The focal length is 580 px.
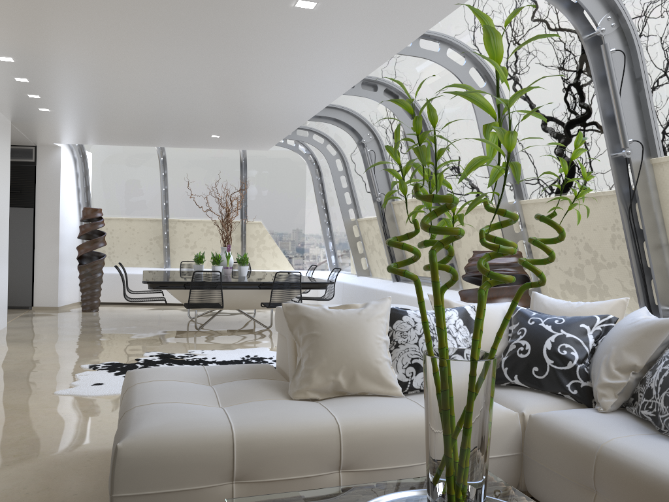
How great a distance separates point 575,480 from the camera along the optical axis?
2.43 meters

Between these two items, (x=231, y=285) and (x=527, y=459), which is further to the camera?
(x=231, y=285)

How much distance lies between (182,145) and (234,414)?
26.3 ft

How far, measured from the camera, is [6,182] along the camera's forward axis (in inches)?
315

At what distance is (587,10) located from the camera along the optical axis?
4.05 m

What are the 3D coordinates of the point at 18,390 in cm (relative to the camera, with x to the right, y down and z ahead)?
(-258, 114, 473)

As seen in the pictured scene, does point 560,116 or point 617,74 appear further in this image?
point 560,116

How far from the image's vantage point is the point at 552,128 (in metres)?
5.15

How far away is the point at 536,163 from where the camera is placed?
5475 mm

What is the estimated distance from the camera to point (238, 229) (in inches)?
462

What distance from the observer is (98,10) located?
419 cm

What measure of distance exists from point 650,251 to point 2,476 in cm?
438

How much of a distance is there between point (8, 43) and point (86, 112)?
2.58 m

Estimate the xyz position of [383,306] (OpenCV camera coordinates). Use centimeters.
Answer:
(27, 30, 314)

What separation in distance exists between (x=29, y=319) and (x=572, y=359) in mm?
8518

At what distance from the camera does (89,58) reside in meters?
5.30

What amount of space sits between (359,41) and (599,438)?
11.5 feet

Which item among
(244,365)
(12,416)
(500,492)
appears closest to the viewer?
(500,492)

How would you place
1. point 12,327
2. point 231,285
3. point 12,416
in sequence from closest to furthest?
1. point 12,416
2. point 231,285
3. point 12,327

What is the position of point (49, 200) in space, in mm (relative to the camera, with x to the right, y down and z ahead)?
(-5056, -886, 10273)

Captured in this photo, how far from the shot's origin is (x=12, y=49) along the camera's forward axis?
5091 millimetres

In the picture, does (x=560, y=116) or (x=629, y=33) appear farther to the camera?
(x=560, y=116)

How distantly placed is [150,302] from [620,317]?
31.6 feet
